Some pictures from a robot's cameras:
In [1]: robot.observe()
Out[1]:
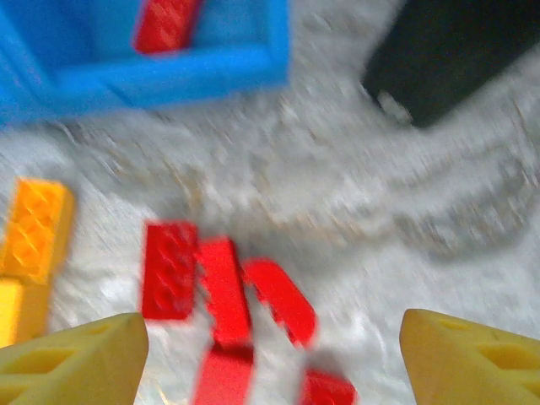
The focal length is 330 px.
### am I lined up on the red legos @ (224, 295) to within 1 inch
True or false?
false

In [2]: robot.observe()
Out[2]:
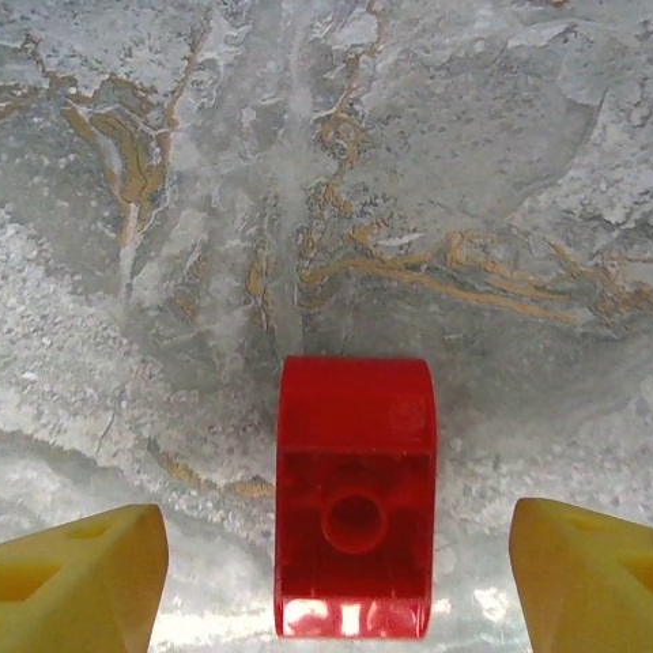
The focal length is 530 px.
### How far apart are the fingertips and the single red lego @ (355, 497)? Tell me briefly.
0.3 inches in a straight line.

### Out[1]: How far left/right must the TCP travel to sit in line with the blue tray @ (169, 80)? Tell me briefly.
Maybe 2.5 inches left.

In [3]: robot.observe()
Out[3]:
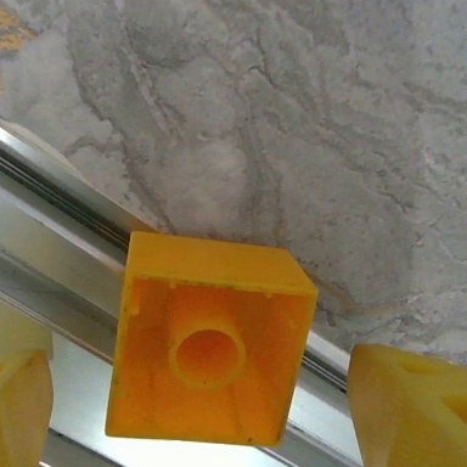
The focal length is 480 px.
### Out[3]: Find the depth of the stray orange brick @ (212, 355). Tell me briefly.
The depth is 3.4 inches.

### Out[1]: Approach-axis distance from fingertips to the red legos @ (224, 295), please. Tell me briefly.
Close to 3.4 inches.

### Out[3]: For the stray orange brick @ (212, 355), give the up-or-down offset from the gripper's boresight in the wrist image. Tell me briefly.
Move 0.3 inches up.

